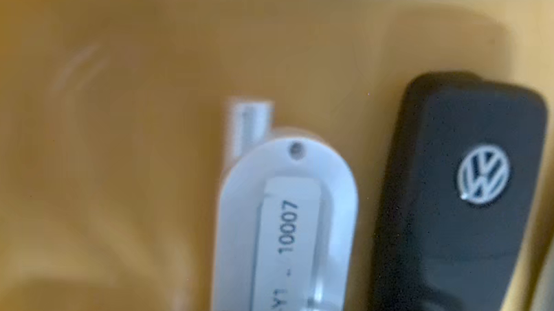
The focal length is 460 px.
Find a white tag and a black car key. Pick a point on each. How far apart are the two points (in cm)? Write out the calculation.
White tag: at (293, 198), depth: about 8.5 cm
Black car key: at (471, 127), depth: about 8.8 cm
Offset across the image: about 3.6 cm
Depth offset = 8.8 - 8.5 = 0.3 cm
Straight-line distance = sqrt(offset across the image^2 + depth offset^2) = sqrt(3.6^2 + 0.3^2) = 3.6 cm
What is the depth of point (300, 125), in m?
0.090
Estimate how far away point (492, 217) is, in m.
0.093
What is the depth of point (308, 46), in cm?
8.7
